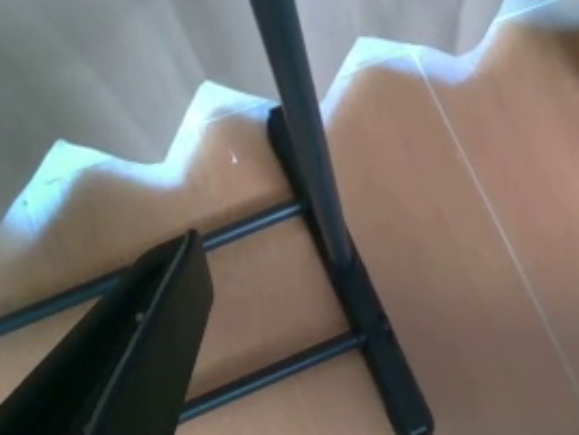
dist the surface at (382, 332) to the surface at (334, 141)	25 centimeters
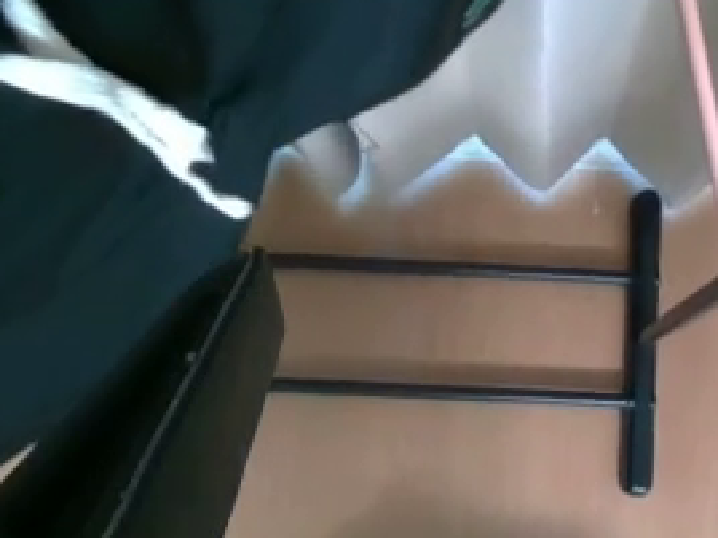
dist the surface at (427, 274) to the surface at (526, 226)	15 centimeters
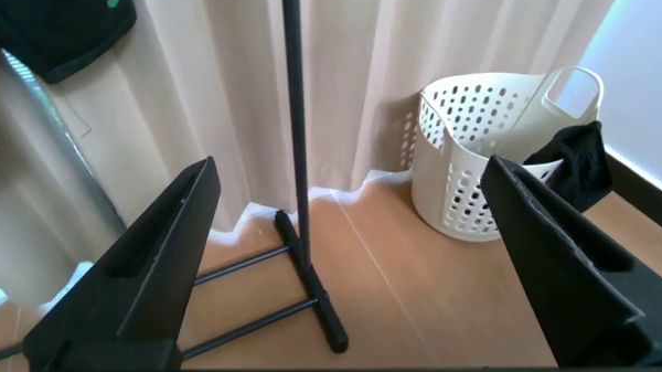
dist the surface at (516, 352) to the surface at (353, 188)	57 centimeters
